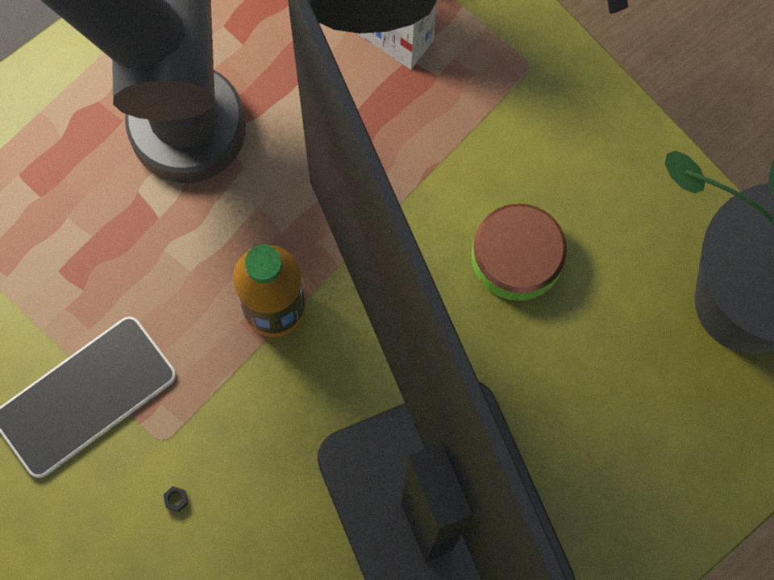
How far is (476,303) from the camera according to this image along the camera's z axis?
134.2 cm

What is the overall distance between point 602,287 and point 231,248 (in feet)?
1.132

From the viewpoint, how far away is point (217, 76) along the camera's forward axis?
136.1cm

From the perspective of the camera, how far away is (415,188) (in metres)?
1.371

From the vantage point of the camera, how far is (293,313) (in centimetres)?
128.1

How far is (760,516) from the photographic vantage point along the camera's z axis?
4.237 ft

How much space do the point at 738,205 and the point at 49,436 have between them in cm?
63.3

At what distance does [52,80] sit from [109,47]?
11.28 inches

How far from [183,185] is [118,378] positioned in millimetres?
193

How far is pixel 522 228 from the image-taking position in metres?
1.325

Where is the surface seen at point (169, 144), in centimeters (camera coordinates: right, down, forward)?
(-20.0, -13.4, 134.0)

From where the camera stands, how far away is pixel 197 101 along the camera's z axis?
1208 mm

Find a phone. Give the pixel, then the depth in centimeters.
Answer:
[85,397], 130.5 centimeters

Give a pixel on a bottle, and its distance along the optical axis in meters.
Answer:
(269, 290), 1.218 meters

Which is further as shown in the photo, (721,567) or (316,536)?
(721,567)

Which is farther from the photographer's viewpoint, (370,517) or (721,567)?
(721,567)

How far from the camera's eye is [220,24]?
141.3cm

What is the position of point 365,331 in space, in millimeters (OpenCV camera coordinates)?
(-20, 38, 1333)

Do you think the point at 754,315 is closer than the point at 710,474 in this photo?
Yes
